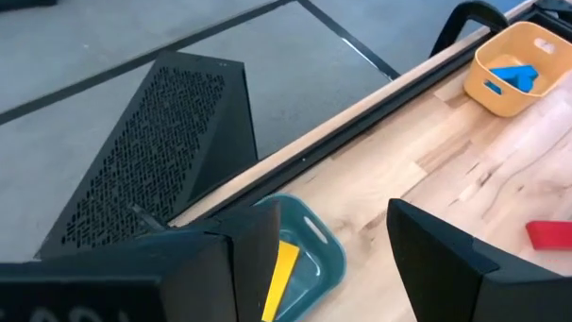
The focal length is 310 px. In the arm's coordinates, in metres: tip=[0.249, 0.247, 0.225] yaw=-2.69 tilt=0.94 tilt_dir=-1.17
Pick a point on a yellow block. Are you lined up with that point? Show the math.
Yellow block: at (288, 250)
Where the gripper would land if lowered straight down: (302, 306)
Offset right in the picture ≈ -0.014 m
Offset up in the picture ≈ 0.051 m
Picture right, in the arm's axes = (cos(yaw), sin(yaw)) = (cos(-2.69), sin(-2.69)) = (-0.900, -0.436)
Picture up, in the arm's axes = (-sin(yaw), cos(yaw)) = (0.436, -0.900)
Move = offset right · picture right + offset up · picture up = -0.014 · (-0.900, -0.436) + 0.051 · (0.436, -0.900) = (0.035, -0.040) m
Target = tip + move = (0.249, 0.247) + (0.035, -0.040) = (0.284, 0.207) m
Length of the move = √(0.035² + (-0.040)²) = 0.053 m
Lined up (within 0.02 m)? 0.053 ≥ 0.02, so no
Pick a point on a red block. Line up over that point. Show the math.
Red block: at (554, 234)
Where the gripper would land if lowered straight down: (302, 306)
Offset right in the picture ≈ 0.288 m
Offset up in the picture ≈ 0.077 m
Picture right, in the arm's axes = (cos(yaw), sin(yaw)) = (cos(-2.69), sin(-2.69)) = (-0.900, -0.436)
Picture up, in the arm's axes = (-sin(yaw), cos(yaw)) = (0.436, -0.900)
Move = offset right · picture right + offset up · picture up = 0.288 · (-0.900, -0.436) + 0.077 · (0.436, -0.900) = (-0.226, -0.195) m
Target = tip + move = (0.249, 0.247) + (-0.226, -0.195) = (0.023, 0.052) m
Length of the move = √((-0.226)² + (-0.195)²) = 0.298 m
Lined up already (within 0.02 m)? 0.298 ≥ 0.02, so no
